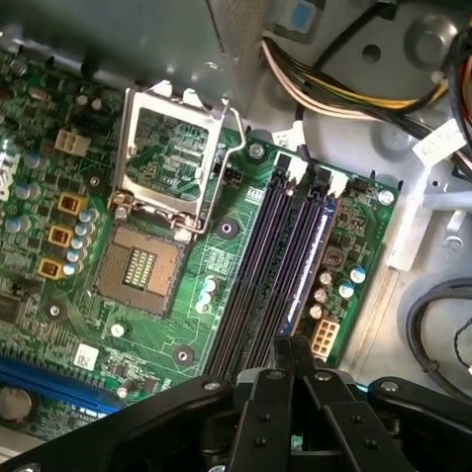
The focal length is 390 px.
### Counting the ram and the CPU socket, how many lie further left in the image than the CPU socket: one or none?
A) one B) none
B

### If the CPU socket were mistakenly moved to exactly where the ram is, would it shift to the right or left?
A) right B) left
A

